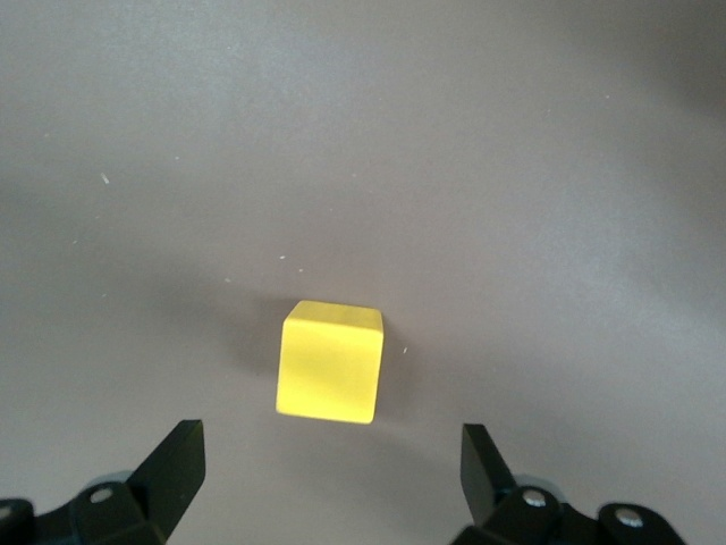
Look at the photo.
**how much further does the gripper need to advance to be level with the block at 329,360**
5.1 centimetres.

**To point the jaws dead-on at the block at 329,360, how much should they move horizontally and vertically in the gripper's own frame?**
Move 0.6 centimetres to the left and 1.2 centimetres up to align with the block at 329,360.

